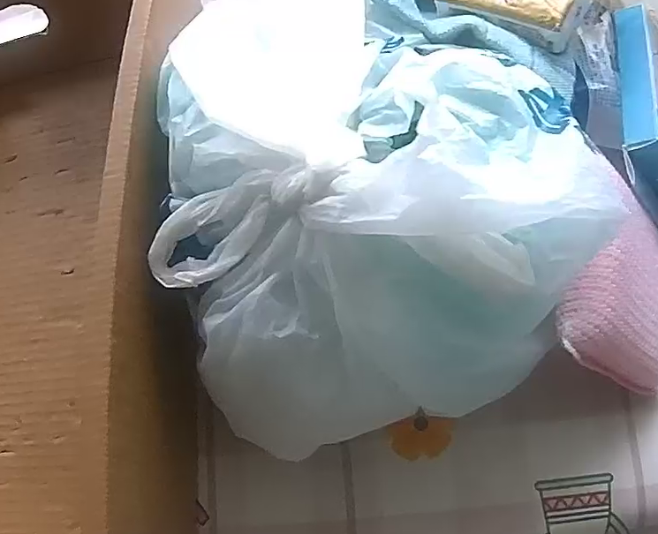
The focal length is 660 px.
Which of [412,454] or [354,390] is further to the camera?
[412,454]

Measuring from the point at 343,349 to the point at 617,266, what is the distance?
0.428ft

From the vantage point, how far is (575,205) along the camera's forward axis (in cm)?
21.8

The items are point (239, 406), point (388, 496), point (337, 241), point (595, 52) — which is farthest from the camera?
point (595, 52)

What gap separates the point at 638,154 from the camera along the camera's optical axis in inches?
12.64

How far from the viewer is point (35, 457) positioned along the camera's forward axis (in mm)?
348

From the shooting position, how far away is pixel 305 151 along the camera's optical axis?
23.5 centimetres

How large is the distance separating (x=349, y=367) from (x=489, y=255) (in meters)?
0.07

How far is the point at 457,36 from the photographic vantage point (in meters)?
0.31

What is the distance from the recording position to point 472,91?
0.26m

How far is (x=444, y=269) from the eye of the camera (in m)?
0.23

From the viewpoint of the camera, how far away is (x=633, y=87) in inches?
13.13

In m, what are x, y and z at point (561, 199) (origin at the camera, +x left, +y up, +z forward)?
(-0.078, 0.025, 0.215)

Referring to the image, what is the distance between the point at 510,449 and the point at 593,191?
15.1 cm

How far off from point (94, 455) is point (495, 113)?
0.670 feet

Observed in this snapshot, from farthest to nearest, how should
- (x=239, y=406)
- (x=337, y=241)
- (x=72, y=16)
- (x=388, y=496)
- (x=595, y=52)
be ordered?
(x=72, y=16) > (x=595, y=52) > (x=388, y=496) > (x=239, y=406) > (x=337, y=241)

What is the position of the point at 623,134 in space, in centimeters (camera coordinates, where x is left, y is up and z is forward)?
(-16.6, 8.2, 34.7)

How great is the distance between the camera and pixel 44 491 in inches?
13.34

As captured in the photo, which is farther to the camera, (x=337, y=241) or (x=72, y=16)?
(x=72, y=16)

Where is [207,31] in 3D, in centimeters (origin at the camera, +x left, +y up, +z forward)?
(5.7, 11.4, 29.6)

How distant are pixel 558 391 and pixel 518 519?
7.0 cm

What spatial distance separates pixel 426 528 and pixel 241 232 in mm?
174

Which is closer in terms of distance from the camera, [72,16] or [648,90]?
[648,90]
